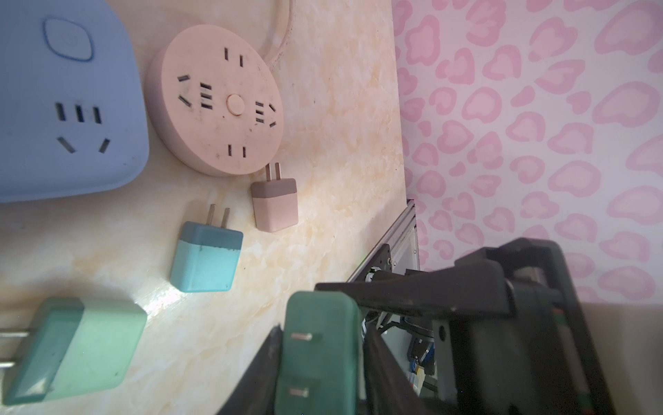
depth from camera for the point at [114, 287]
(a) 0.31m (b) 0.15m
b
Depth reading at the point at [154, 122]?
(a) 0.72m (b) 0.26m (c) 0.16m (d) 0.44m
c
Along the viewing direction, how far away is the point at [483, 70]?
(a) 0.48m (b) 0.30m
a
Please compute the straight-line distance between the point at [441, 175] and the point at [114, 287].
(a) 0.39m (b) 0.64m
b
From the camera, how far is the point at [441, 175]?
(a) 0.60m (b) 0.33m
a
For the point at [443, 74] and the point at [233, 255], how much farther from the camera is the first?
(a) 0.34m (b) 0.07m (c) 0.16m
a
